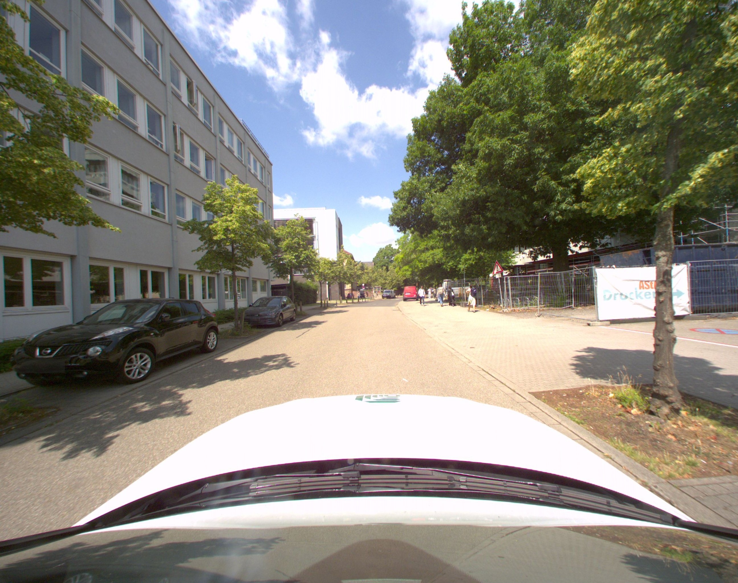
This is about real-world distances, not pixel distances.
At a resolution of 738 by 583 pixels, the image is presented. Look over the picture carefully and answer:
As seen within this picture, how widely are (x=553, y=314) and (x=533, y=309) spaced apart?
2.37m

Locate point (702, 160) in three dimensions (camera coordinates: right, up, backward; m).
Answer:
(2.66, 1.04, -2.24)

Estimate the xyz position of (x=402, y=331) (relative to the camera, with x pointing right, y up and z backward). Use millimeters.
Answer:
(1066, -1527, -10314)

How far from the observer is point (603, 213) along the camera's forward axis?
10.5 ft

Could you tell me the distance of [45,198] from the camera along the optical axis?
4327mm

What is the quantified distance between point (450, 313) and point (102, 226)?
14399 millimetres

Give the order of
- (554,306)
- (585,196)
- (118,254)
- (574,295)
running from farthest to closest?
(574,295) > (554,306) > (118,254) > (585,196)

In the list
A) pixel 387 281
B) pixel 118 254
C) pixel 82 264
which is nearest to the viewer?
pixel 82 264

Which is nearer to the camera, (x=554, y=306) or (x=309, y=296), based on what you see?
(x=554, y=306)

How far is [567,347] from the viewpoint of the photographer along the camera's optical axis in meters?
6.44

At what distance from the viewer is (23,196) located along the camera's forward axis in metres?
4.05

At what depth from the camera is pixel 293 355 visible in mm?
6743

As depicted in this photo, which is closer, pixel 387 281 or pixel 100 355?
pixel 100 355

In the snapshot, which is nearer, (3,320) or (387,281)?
(3,320)

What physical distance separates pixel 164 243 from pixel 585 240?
85.0 ft

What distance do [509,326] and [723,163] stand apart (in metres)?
8.11

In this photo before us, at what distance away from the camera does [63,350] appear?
462cm

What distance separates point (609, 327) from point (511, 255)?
4435 cm

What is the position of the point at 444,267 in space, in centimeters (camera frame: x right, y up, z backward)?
(1025, 319, -4052)

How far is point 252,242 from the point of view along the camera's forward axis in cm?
1080

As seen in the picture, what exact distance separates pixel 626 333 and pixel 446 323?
224 inches

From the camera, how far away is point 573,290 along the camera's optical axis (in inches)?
853

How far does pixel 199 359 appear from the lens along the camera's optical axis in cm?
707
